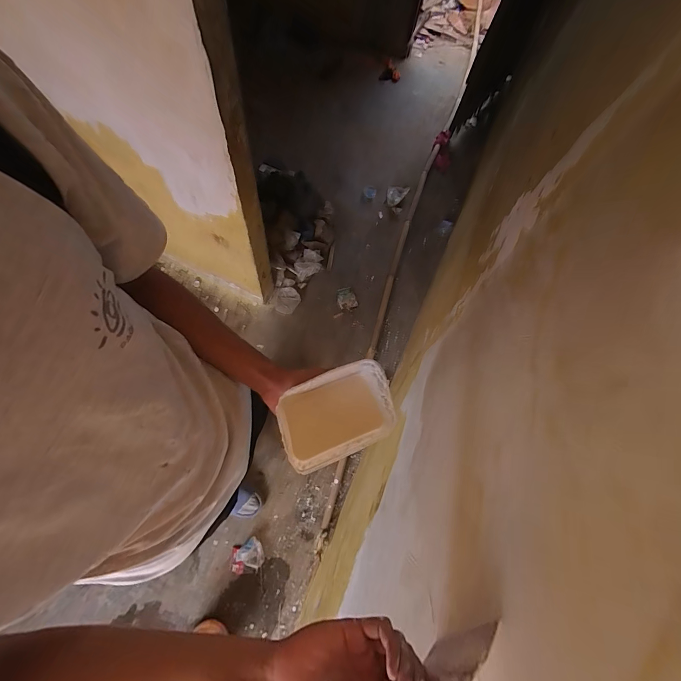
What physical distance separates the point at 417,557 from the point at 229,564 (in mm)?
1010

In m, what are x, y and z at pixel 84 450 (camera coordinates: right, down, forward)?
(-0.201, 0.086, 0.263)

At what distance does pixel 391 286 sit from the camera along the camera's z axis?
1.647 meters

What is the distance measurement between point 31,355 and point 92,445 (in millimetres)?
103

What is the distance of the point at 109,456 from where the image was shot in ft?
0.964

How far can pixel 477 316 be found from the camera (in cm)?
72.4

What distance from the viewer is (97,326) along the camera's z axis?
0.797ft

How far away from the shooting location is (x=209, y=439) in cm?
42.0

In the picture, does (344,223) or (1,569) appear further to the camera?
(344,223)

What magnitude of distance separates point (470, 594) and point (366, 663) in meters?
0.119

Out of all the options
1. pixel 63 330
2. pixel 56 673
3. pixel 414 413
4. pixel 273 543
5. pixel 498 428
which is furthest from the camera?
pixel 273 543

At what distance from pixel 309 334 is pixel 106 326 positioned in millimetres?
1331

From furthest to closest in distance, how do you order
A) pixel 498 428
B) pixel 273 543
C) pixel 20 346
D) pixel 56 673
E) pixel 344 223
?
pixel 344 223
pixel 273 543
pixel 498 428
pixel 56 673
pixel 20 346

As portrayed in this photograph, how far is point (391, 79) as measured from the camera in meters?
2.010

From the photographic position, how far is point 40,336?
20.3cm

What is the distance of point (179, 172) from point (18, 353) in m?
0.978

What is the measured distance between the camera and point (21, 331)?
0.191 m

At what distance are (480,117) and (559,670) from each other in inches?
104.66

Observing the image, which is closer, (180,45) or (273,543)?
(180,45)

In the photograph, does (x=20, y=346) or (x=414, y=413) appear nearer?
(x=20, y=346)

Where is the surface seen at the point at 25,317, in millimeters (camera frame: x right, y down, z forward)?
(-185, -14, 192)

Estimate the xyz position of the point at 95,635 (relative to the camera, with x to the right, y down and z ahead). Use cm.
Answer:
(-23.2, 27.8, 32.7)

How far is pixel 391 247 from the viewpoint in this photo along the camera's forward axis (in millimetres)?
1740
